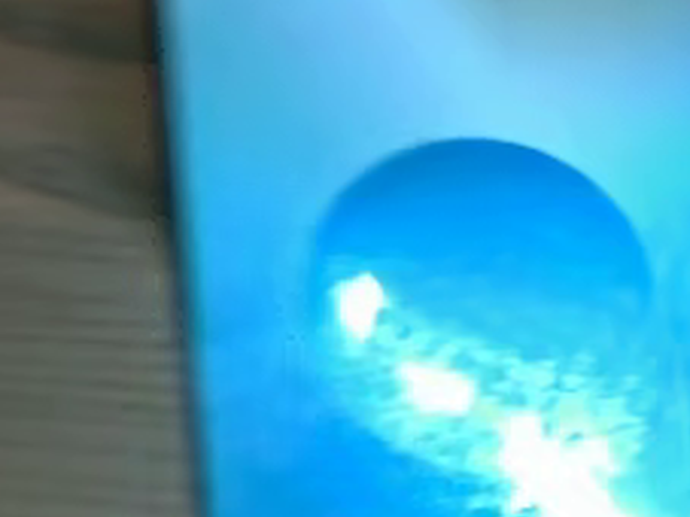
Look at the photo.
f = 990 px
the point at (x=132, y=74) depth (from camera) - 13 cm
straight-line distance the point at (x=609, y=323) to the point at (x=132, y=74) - 6 cm
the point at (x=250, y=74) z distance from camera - 11 cm
